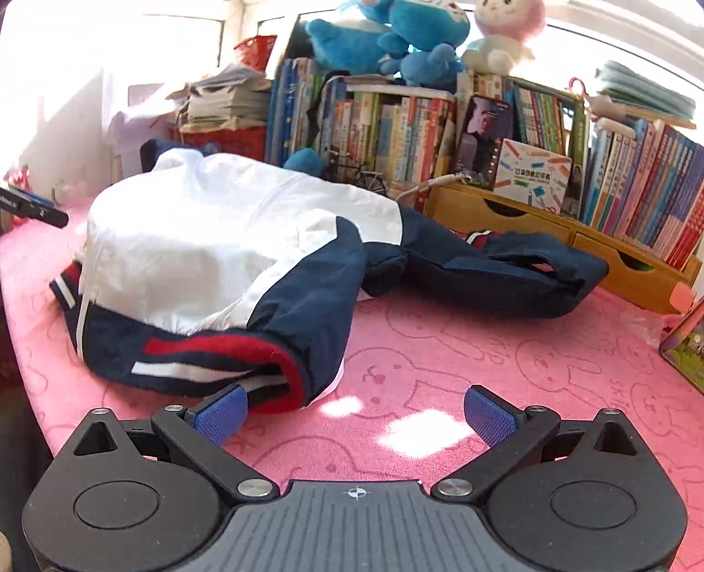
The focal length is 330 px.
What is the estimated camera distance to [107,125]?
0.624 m

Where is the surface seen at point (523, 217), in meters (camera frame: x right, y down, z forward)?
(0.275, -0.113, 0.492)

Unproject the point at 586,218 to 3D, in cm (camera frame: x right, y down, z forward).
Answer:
(38.5, -11.8, 45.9)

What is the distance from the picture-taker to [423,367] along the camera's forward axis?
265 mm

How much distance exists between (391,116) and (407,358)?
0.506 meters

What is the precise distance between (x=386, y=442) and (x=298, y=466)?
0.189 ft

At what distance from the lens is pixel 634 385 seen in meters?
0.256

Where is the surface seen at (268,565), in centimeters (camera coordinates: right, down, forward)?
(-1.2, 3.9, 3.5)

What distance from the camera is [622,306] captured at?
0.406 meters

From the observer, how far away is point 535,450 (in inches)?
2.58

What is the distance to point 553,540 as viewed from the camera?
3.5cm

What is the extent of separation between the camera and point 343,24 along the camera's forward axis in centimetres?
52.4

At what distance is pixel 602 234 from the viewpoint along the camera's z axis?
43.4 centimetres

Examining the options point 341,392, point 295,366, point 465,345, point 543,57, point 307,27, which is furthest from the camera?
point 307,27

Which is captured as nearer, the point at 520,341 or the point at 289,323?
the point at 289,323

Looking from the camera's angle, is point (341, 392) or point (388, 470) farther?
point (341, 392)

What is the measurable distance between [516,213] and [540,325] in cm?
23.3

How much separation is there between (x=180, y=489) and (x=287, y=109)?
716 mm

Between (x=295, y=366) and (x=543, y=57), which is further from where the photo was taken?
(x=543, y=57)

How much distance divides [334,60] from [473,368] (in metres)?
0.613

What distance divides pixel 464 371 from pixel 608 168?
0.430 m

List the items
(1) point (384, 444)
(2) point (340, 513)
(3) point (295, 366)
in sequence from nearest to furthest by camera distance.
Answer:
(2) point (340, 513) < (3) point (295, 366) < (1) point (384, 444)

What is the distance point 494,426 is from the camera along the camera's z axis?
0.099m
